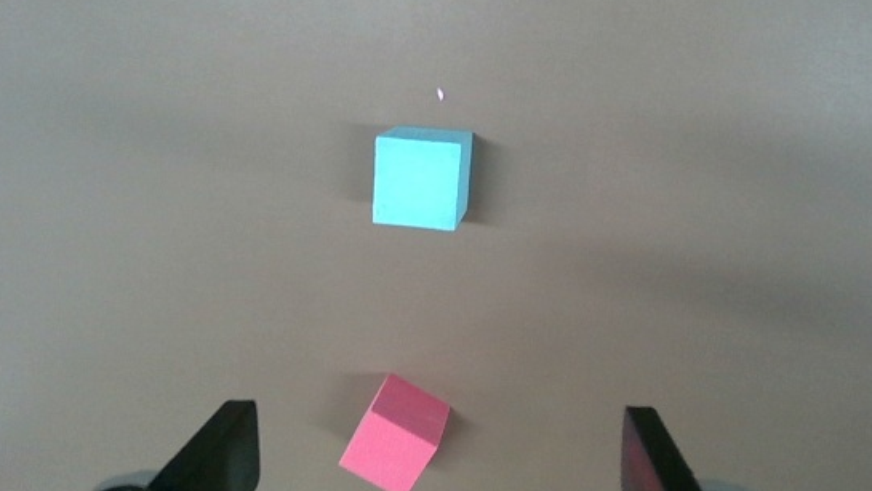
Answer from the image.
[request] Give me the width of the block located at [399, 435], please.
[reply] I'd say 60 millimetres.
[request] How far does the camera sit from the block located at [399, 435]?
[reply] Estimated at 484 millimetres.
